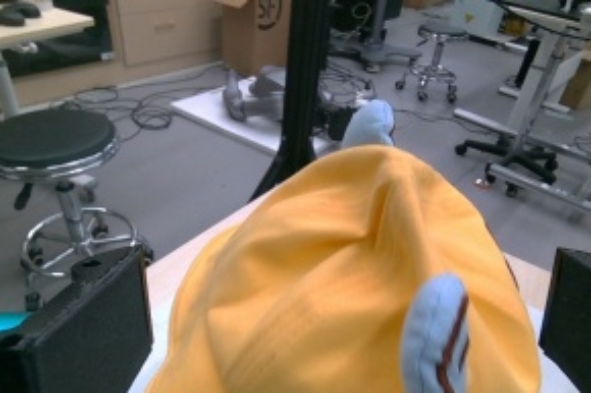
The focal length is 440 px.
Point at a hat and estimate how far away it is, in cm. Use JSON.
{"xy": [318, 337], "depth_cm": 16.3}
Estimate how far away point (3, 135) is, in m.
1.05
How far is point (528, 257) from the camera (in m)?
1.70
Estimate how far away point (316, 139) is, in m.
2.22
